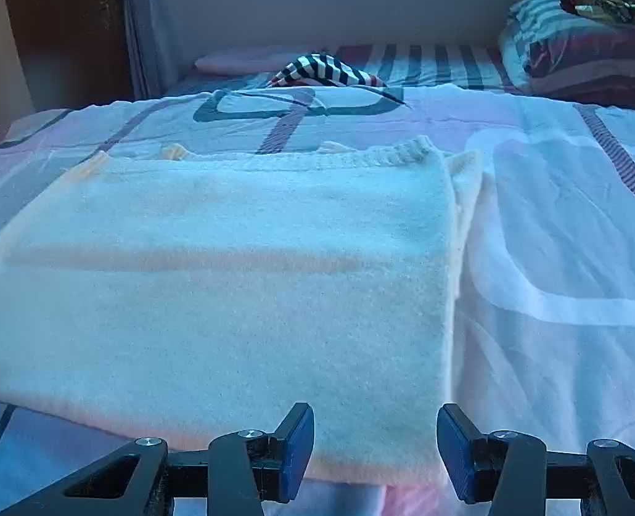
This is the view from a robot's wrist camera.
<question>Distance between the surface at (46, 235) and the surface at (118, 77) please
[A] 3.310 meters [B] 2.218 meters [C] 4.940 meters</question>
<answer>[B] 2.218 meters</answer>
<question>I'd like to know which is nearer the camera: the surface at (100, 86) or the surface at (225, 127).
[A] the surface at (100, 86) [B] the surface at (225, 127)</question>
<answer>[B] the surface at (225, 127)</answer>
<question>Determine the distance from the surface at (225, 127) to the surface at (452, 321).
[A] 0.371 meters [B] 0.223 meters [C] 0.134 meters</question>
<answer>[A] 0.371 meters</answer>
<question>At what distance from the camera does the surface at (46, 235) appear?
[A] 0.357 meters [B] 0.210 meters [C] 0.605 meters [D] 1.027 meters</question>
<answer>[A] 0.357 meters</answer>
<question>Of the surface at (72, 86) and the surface at (452, 321), which sits deeper in the scene?
[A] the surface at (452, 321) [B] the surface at (72, 86)</question>
<answer>[B] the surface at (72, 86)</answer>
<question>Give the depth of the surface at (147, 290) relative to the camera.
[A] 0.280 meters [B] 0.128 meters [C] 0.611 meters [D] 0.059 meters</question>
<answer>[A] 0.280 meters</answer>
